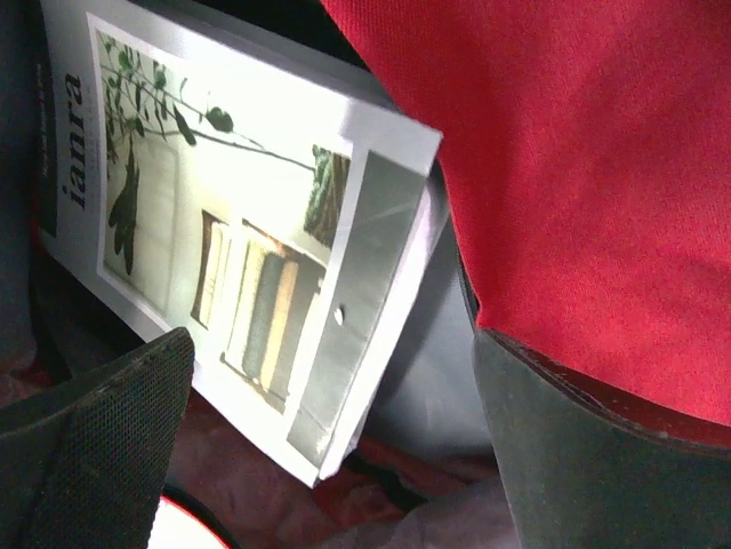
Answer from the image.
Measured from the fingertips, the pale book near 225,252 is 8 centimetres away.
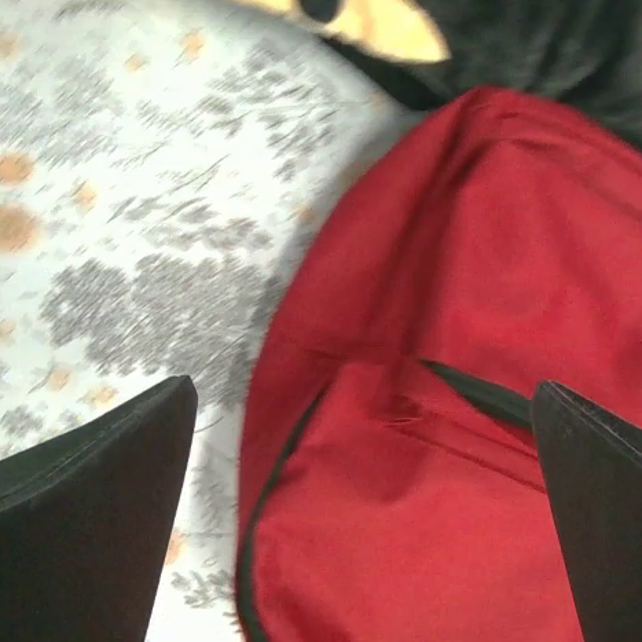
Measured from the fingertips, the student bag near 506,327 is 19 centimetres away.
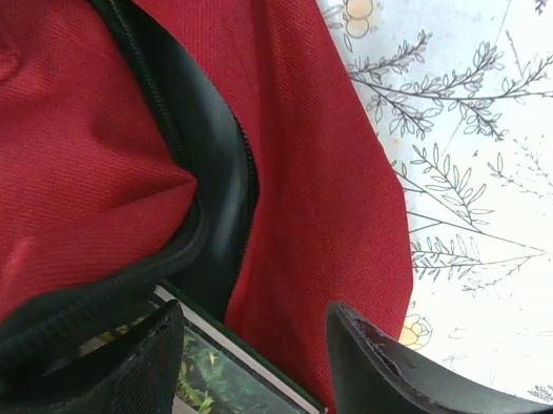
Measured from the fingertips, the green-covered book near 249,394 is 4 centimetres away.
